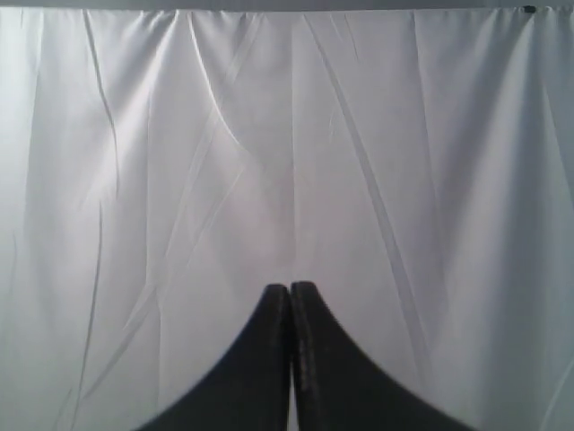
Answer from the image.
### The white curtain near (270, 135) is how far from the camera?
A. 1536 mm B. 3056 mm C. 388 mm D. 772 mm
D

### The spot at pixel (162, 197) is how far from the camera?
A. 777 mm B. 1548 mm
A

### The spot at pixel (325, 142) is how far from the camera?
A. 1328 mm B. 754 mm
B

### The spot at pixel (203, 279) is how far from the camera?
A. 760 mm B. 1214 mm C. 476 mm D. 1938 mm
A

### The spot at pixel (291, 328) is how far from the camera?
A. 92 mm B. 49 mm
A

### The spot at pixel (525, 373) is how far from the camera?
A. 2488 mm B. 647 mm C. 1268 mm
B

### how far away is the spot at pixel (378, 56) from the camera in this shot
A. 1698 mm B. 759 mm C. 508 mm D. 1135 mm
B

